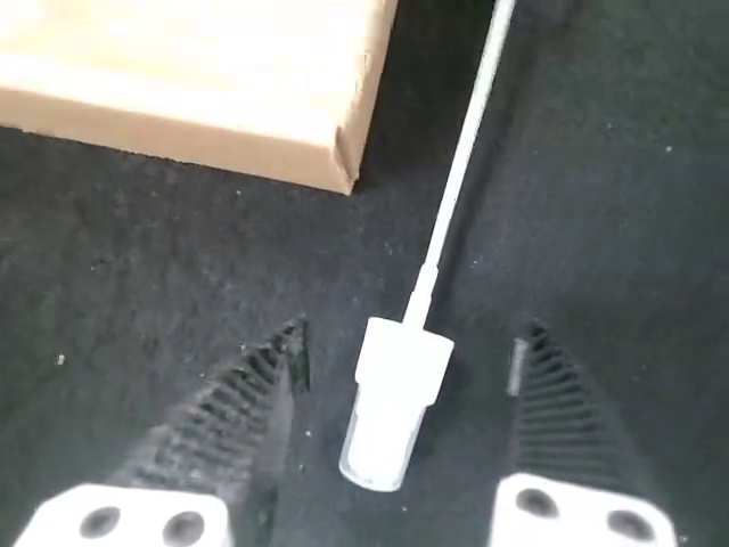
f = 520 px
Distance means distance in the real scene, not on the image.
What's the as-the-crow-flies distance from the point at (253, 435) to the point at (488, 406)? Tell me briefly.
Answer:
Approximately 3.0 inches.
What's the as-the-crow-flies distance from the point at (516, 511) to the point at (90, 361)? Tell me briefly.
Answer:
Approximately 5.2 inches.
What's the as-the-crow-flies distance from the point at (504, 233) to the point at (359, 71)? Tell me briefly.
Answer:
Approximately 2.7 inches.
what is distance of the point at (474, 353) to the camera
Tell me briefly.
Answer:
5.8 inches, roughly.
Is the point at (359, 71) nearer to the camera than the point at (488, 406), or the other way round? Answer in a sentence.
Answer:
I'd say the point at (359, 71).
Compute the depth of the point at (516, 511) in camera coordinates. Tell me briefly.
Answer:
Estimated at 3.0 inches.
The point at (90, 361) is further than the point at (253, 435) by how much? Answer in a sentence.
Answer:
It's 2.5 inches farther away.
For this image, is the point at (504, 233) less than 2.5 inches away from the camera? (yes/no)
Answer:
No
